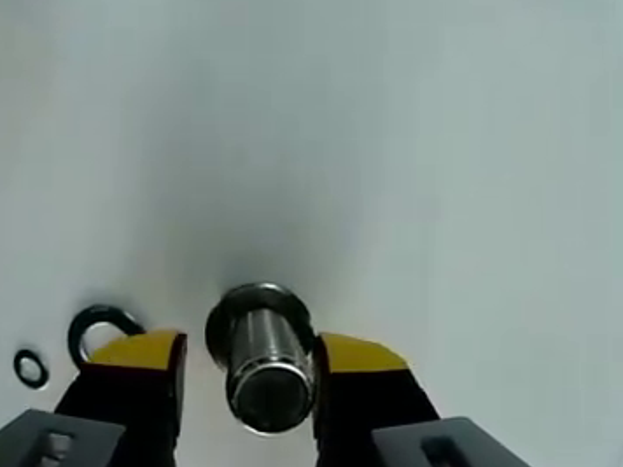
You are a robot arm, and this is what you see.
Would the large bolt at pixel <268, 359> be farther from the viewpoint than the surface at <196, 0>? (Y/N) N
Depth reading at the surface at <112, 270> (m)? Reply in plain English. The surface at <112, 270> sits 0.125 metres from the camera.
Measure the straight-line distance from the surface at <65, 109> to the large bolt at pixel <268, 359>. Use m. Reply in plain English. The segment joining the surface at <65, 109> and the large bolt at pixel <268, 359> has a length of 0.128 metres.
please estimate depth for the surface at <447, 389>
Use m. Reply in plain English. Measured from the camera, the surface at <447, 389> is 0.147 metres away.
What's the distance to the surface at <65, 109> from the camera position (m)? Reply in plain English. From the lens, the surface at <65, 109> is about 0.121 metres away.
